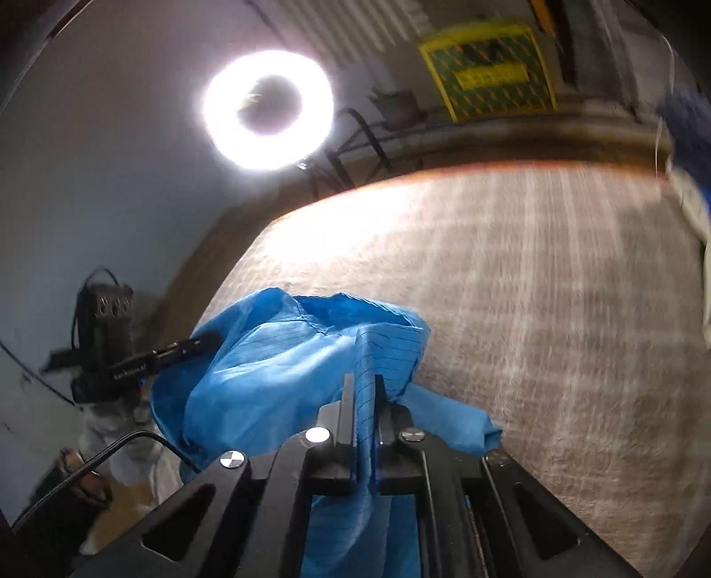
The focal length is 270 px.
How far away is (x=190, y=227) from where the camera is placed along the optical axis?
2120 millimetres

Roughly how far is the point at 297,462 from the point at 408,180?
16.48 inches

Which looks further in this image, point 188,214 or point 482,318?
point 188,214

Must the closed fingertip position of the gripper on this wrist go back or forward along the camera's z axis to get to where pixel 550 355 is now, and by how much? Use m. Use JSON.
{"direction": "forward", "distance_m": 0.027}

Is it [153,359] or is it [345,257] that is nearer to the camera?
[153,359]

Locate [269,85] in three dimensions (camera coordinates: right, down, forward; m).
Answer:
(-0.189, -0.481, 0.417)

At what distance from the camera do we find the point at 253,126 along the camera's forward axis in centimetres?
48.0

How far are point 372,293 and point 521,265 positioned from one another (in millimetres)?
149

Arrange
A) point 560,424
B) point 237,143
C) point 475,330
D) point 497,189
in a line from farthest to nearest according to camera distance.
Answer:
1. point 237,143
2. point 497,189
3. point 475,330
4. point 560,424

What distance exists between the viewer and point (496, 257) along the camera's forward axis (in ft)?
0.75

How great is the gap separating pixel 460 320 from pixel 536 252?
99mm

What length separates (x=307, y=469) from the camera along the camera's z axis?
0.210ft

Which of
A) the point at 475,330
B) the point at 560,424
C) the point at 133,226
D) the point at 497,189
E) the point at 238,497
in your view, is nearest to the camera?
the point at 238,497

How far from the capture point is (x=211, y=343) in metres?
0.24

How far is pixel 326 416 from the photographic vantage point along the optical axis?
0.09 metres

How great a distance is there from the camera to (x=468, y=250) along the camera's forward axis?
0.820 ft

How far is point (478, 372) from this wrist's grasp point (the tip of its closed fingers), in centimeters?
9.8

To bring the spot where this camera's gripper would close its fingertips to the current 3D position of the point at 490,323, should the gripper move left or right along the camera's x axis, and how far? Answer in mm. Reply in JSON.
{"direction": "right", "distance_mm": 102}

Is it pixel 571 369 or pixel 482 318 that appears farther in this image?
pixel 482 318

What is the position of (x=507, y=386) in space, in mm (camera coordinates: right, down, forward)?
(101, 52, 161)

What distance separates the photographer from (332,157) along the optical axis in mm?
944

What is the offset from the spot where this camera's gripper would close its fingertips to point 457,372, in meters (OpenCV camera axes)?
(0.071, 0.009, 0.057)

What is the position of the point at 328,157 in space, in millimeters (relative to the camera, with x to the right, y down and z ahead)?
(-115, -591, 946)

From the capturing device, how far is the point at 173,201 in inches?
74.65

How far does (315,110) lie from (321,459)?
0.64 metres

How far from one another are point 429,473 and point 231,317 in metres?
0.23

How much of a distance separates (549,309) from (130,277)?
2.73 metres
